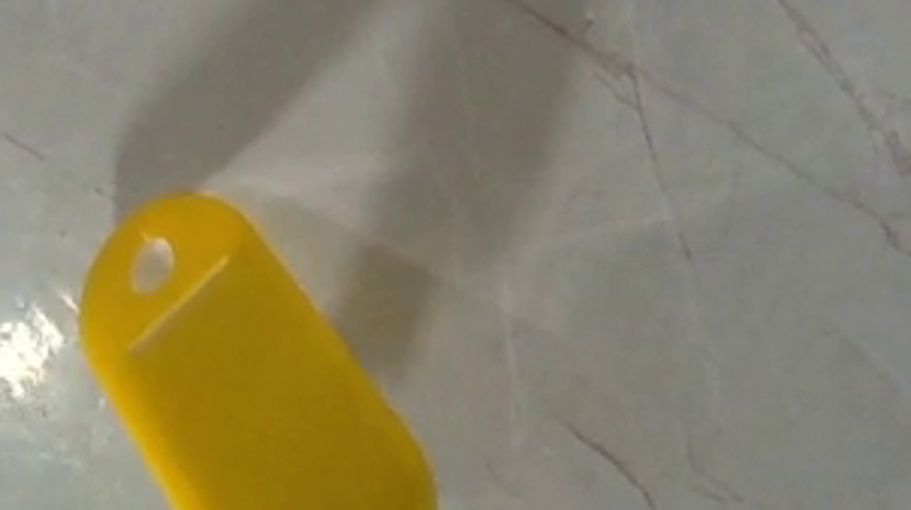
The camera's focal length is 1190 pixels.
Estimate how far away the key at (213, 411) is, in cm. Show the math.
True size ~ 2.2 cm
Edge pixels: (143, 456), (340, 333)
Size in pixels = sqrt((340 - 143)**2 + (456 - 333)**2) = 232 px
Depth = focal length * true size / size in pixels = 1190 * 2.2 / 232 = 11.3 cm
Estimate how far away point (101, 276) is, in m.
0.122
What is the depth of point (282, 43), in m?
0.121
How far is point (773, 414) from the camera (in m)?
0.113
